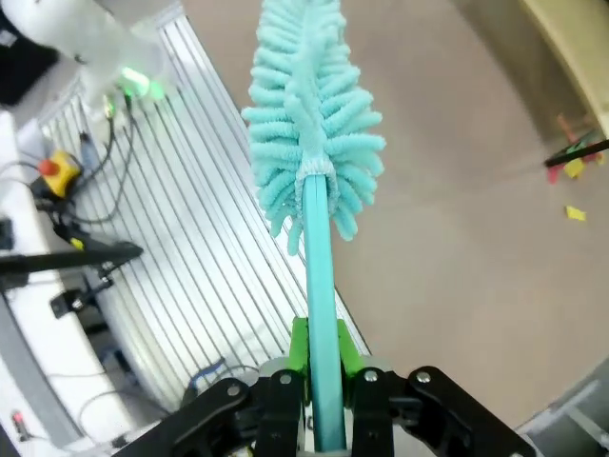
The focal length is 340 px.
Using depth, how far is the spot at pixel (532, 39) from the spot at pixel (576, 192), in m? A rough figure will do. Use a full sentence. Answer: The distance from the spot at pixel (532, 39) to the spot at pixel (576, 192) is 0.28 m.
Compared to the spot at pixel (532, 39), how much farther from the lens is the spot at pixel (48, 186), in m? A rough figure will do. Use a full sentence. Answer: The difference in camera distance, the spot at pixel (48, 186) minus the spot at pixel (532, 39), is 0.20 m.
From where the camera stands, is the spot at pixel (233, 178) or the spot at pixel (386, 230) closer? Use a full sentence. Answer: In the depth comparison of the spot at pixel (233, 178) and the spot at pixel (386, 230), the closer one is the spot at pixel (386, 230).
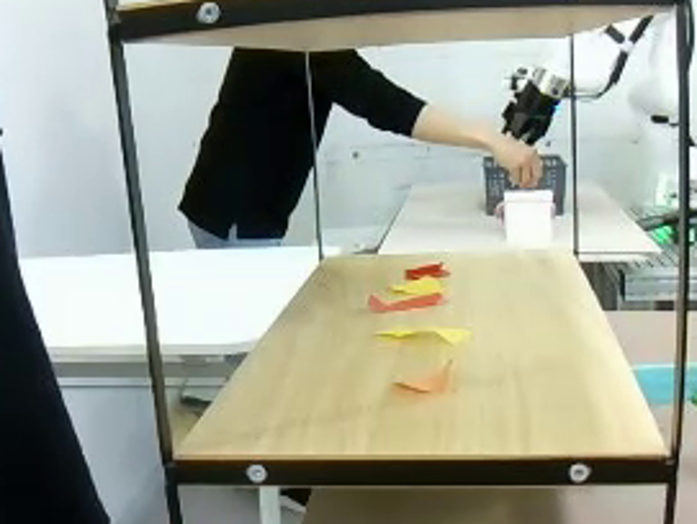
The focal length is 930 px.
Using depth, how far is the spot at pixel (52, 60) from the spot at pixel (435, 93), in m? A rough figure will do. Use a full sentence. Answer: The distance from the spot at pixel (52, 60) to the spot at pixel (435, 93) is 1.55 m.
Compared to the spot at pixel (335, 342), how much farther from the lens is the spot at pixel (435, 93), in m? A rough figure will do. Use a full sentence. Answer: The difference in camera distance, the spot at pixel (435, 93) minus the spot at pixel (335, 342), is 2.94 m.
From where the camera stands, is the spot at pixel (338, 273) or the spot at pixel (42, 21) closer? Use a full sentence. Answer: In the depth comparison of the spot at pixel (338, 273) and the spot at pixel (42, 21), the closer one is the spot at pixel (338, 273).
